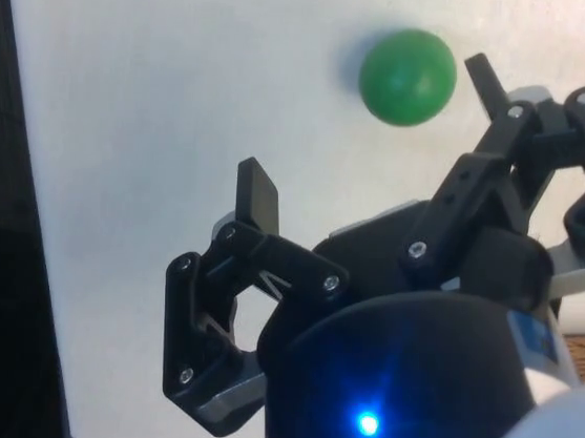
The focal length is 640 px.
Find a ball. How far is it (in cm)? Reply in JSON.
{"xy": [409, 77], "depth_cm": 27.6}
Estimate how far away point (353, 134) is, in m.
0.342
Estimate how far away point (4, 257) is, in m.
1.418
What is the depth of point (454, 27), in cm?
30.3
